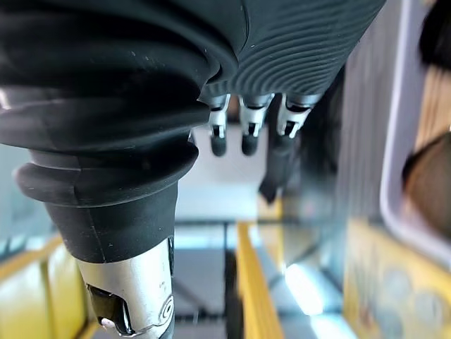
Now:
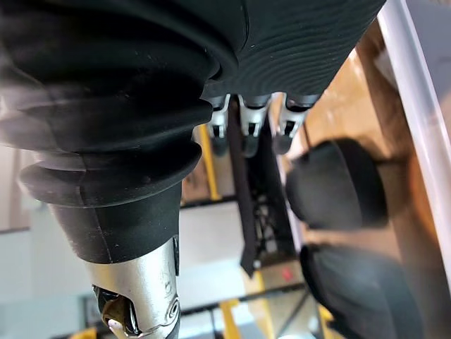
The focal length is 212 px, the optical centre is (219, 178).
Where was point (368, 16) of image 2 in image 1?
on the gripper
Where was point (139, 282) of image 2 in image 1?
on the gripper
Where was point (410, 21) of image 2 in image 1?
out of view
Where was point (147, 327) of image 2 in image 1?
on the gripper
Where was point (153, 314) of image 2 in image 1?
on the gripper
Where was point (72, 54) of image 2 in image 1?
on the gripper
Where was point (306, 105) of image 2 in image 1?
on the gripper
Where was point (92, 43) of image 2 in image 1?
on the gripper
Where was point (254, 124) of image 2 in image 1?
on the gripper
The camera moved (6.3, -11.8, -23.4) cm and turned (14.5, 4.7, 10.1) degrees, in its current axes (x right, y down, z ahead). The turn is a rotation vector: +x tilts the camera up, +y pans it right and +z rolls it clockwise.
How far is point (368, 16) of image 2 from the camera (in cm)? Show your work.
Same point in image 1: it moves with the camera, so can't triangulate
Depth ≈ 6.2 cm
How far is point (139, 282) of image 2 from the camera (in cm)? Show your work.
Same point in image 1: it moves with the camera, so can't triangulate
Depth ≈ 8.1 cm
